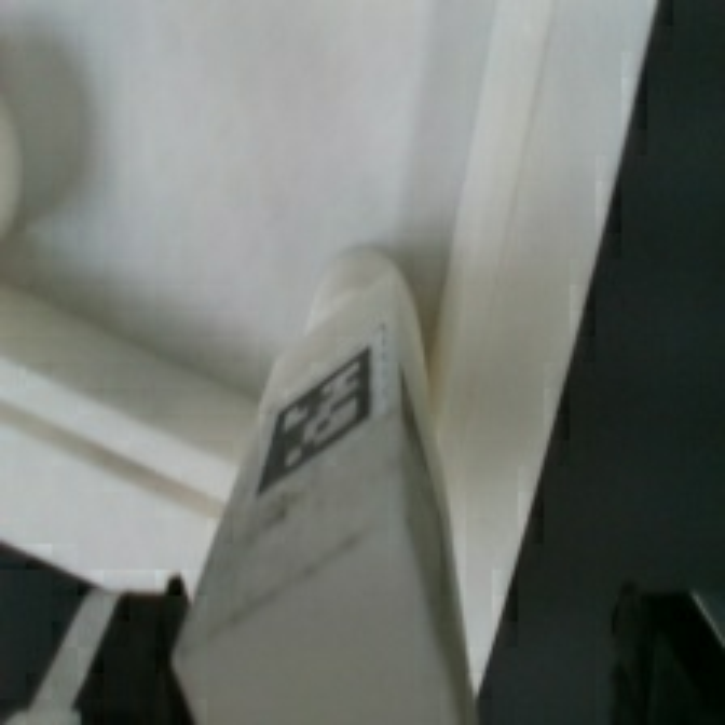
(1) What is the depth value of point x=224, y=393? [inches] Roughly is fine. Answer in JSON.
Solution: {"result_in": 6}
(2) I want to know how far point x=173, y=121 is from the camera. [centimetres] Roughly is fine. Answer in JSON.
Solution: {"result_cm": 14}
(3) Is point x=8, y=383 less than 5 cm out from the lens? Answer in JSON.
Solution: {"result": false}
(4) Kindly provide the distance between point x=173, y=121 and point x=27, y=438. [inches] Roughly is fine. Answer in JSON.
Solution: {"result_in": 2}
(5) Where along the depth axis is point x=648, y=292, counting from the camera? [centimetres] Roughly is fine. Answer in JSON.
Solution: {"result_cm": 15}
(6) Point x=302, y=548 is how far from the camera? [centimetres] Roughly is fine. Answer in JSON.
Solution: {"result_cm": 6}
